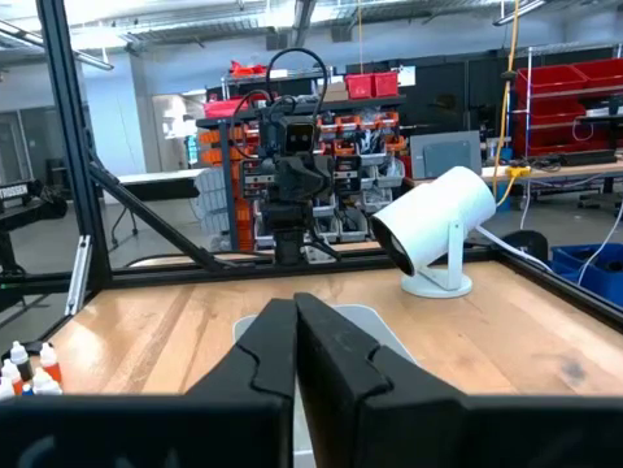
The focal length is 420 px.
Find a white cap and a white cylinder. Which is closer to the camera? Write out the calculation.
White cap: at (18, 351), depth ≈ 49.8 cm
White cylinder: at (410, 229), depth ≈ 58.9 cm
Depths: 49.8 < 58.9
Answer: white cap
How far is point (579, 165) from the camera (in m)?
2.20
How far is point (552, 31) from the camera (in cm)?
438.8
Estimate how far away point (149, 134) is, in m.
4.68
